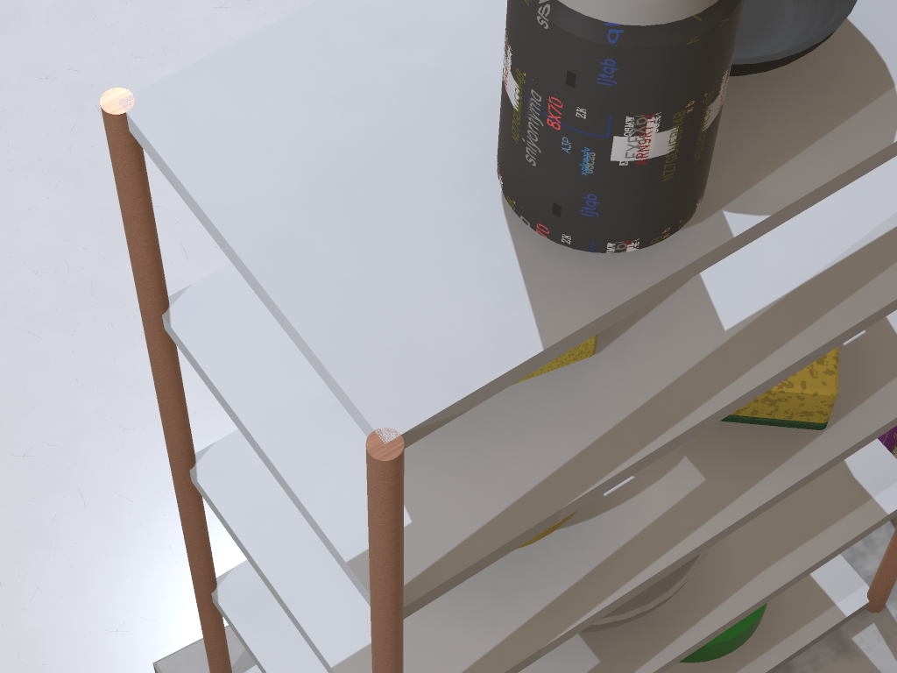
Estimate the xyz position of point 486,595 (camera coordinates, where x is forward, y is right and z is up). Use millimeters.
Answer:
(965, 18, -122)

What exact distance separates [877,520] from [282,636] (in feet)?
1.107

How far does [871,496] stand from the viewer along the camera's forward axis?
3.788ft

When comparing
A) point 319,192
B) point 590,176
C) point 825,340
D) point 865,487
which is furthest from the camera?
point 865,487

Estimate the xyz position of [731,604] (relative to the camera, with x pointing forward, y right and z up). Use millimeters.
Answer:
(1117, 154, -146)

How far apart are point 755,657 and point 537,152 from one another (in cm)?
63.0

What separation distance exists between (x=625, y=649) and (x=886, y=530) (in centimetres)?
28.3

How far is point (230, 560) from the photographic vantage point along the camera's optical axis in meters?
2.068

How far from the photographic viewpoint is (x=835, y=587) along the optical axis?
1.276 m

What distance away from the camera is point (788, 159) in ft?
2.495

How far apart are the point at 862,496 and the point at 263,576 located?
37.0 centimetres

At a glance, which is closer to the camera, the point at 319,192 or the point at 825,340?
the point at 319,192

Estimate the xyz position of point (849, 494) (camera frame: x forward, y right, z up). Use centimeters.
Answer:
(115.5, 22.6, -8.9)

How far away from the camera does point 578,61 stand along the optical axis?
2.122 ft

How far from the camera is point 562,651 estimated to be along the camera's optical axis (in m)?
1.100

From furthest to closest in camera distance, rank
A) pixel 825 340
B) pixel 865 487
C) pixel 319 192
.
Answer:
1. pixel 865 487
2. pixel 825 340
3. pixel 319 192

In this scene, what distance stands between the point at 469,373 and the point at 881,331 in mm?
405

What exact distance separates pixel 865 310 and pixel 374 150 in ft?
0.831

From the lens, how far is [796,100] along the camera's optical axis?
0.776m

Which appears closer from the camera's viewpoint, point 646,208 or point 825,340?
point 646,208

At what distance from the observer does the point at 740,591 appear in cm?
112.1

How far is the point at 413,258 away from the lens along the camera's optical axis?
0.733 metres
